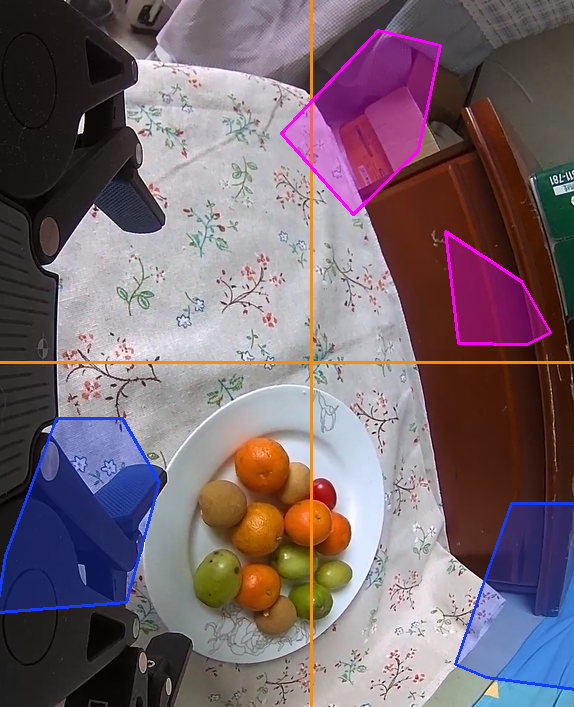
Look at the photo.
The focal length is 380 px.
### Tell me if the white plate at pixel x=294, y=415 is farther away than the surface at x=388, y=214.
No

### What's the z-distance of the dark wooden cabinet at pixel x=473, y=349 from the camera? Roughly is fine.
Maybe 12 in.

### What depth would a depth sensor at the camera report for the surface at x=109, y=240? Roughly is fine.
The surface at x=109, y=240 sits about 8 in away.

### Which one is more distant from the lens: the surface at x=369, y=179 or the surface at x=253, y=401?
The surface at x=369, y=179, I'd say.

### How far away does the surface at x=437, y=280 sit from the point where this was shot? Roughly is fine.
The depth is 13 in.

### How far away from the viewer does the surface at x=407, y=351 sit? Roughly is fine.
The depth is 14 in.

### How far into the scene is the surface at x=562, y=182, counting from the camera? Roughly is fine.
8 in.

